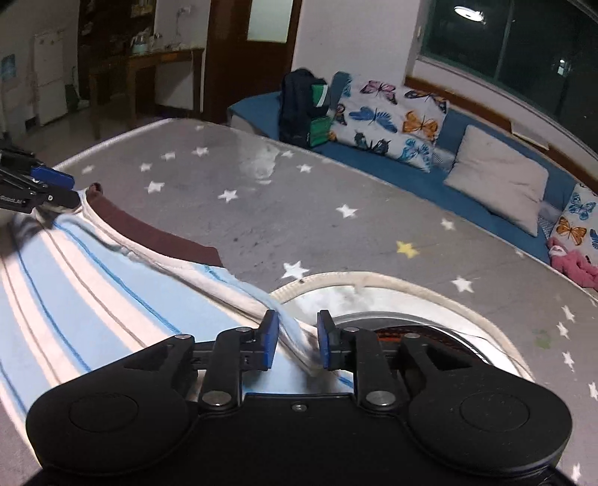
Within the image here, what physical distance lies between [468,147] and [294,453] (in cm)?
165.6

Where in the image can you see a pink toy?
(576, 265)

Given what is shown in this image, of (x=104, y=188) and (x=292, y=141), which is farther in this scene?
(x=292, y=141)

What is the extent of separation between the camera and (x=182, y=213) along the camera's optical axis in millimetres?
277

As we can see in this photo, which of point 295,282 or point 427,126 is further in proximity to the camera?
point 427,126

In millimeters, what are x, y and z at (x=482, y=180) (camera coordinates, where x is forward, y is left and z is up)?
(1210, -961, 368)

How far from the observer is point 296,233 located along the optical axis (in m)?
0.280

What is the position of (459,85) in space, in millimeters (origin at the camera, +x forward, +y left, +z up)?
(1621, -1230, 1273)

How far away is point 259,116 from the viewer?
1.131 m

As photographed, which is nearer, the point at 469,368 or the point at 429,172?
the point at 469,368

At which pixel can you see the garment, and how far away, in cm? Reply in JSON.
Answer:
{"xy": [75, 280], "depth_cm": 17.5}

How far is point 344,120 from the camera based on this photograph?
1385 mm

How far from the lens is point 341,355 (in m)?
0.095

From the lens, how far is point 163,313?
0.173 metres

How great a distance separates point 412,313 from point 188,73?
2.723 meters

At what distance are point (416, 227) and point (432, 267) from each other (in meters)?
0.068

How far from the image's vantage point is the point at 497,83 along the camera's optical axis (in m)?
1.550

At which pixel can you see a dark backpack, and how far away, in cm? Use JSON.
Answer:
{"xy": [299, 108], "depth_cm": 113.2}

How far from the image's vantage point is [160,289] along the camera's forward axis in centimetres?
18.6

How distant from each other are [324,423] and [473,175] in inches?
61.36
